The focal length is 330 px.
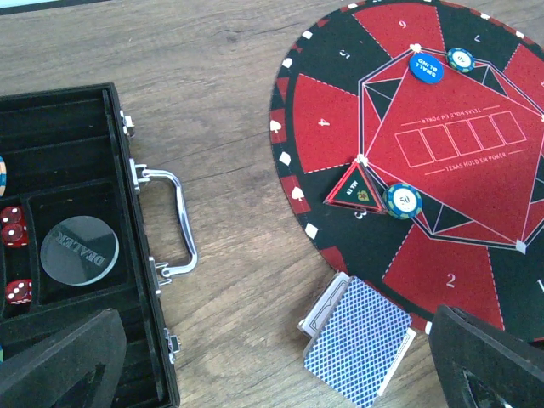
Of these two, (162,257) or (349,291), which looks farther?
(162,257)

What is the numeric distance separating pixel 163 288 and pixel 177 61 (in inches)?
10.19

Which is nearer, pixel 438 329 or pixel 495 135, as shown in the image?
pixel 438 329

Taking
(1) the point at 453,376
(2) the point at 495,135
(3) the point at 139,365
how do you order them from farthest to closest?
1. (2) the point at 495,135
2. (3) the point at 139,365
3. (1) the point at 453,376

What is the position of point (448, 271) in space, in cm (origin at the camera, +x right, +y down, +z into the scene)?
(18.3, 6.8, 34.9)

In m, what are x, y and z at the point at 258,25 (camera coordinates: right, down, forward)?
(-0.021, -0.233, 0.426)

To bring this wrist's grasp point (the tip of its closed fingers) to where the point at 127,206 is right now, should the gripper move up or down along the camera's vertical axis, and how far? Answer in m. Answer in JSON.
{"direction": "up", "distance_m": 0.035}

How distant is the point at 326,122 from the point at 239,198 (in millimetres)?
140

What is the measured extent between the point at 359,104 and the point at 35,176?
35.4 cm

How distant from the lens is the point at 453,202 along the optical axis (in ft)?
1.247

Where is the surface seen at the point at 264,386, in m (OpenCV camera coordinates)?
(-0.009, 0.155, 0.286)

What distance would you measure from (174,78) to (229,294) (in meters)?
0.248

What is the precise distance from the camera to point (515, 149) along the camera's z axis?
0.423m

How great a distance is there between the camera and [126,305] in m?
0.276

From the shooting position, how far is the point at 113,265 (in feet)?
0.954

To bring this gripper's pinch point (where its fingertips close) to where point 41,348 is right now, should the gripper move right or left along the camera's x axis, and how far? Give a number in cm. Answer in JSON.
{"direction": "left", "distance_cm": 5.1}

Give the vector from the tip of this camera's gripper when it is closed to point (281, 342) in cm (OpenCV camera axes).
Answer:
(0.5, 8.8, 20.5)

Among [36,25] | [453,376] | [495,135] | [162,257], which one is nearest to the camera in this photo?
[453,376]

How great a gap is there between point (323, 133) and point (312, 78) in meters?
0.077

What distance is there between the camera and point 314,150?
373 millimetres

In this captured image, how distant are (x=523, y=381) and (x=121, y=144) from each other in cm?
31.6

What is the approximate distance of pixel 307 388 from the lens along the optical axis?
0.956ft

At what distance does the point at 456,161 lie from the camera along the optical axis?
401 millimetres

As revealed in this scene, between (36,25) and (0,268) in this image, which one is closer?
(0,268)

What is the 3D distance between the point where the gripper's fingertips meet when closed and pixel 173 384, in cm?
19.6

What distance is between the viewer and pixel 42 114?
31.4 cm

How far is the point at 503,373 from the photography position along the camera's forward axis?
0.065 metres
